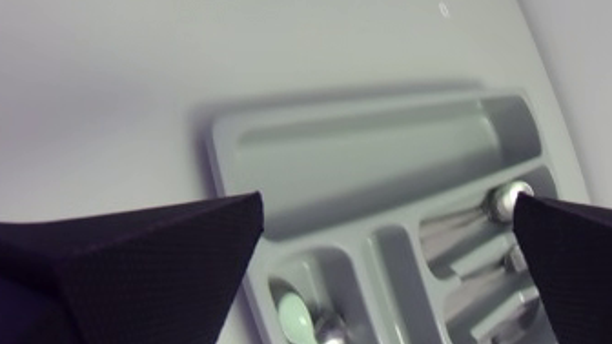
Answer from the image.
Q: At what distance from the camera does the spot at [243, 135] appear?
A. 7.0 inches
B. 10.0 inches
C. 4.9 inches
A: B
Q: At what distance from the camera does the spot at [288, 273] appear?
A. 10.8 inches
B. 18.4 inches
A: A
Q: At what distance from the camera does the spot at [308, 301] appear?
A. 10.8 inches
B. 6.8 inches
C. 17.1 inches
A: A
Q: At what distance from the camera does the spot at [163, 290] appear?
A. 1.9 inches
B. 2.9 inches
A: B
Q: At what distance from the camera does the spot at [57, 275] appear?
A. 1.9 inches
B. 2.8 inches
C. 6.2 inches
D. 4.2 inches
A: A
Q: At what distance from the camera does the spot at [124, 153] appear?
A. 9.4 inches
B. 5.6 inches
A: A
